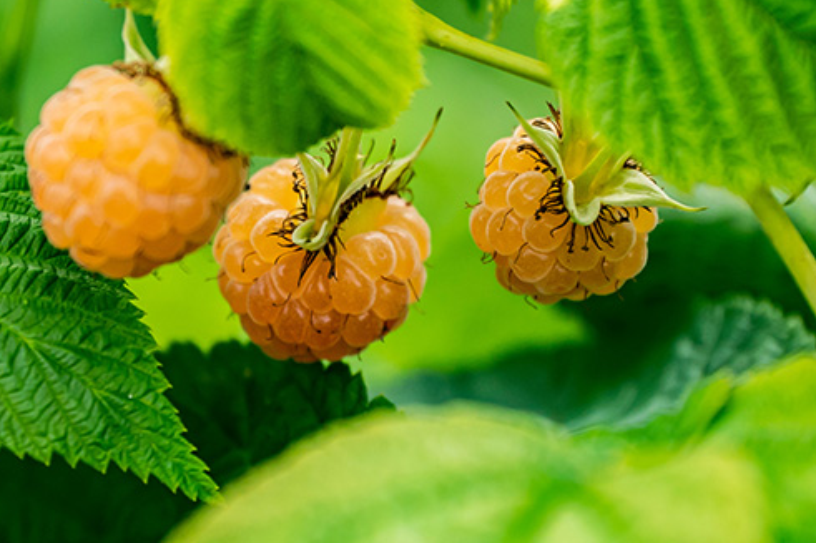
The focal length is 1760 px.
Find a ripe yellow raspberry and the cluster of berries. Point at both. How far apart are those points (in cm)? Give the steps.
Ripe yellow raspberry: at (125, 173), depth ≈ 15.3 cm
Cluster of berries: at (260, 258), depth ≈ 17.2 cm
Gap in the image plane ≈ 1.4 cm
Depth gap = 17.2 − 15.3 = 1.9 cm
Straight-line distance = √(gap in the image plane² + depth gap²) = √(1.4² + 1.9²) = 2.4 cm
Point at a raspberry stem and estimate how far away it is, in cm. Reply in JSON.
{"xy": [806, 273], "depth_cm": 15.7}
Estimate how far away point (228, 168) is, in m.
0.155
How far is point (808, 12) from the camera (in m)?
0.153
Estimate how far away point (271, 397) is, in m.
0.190
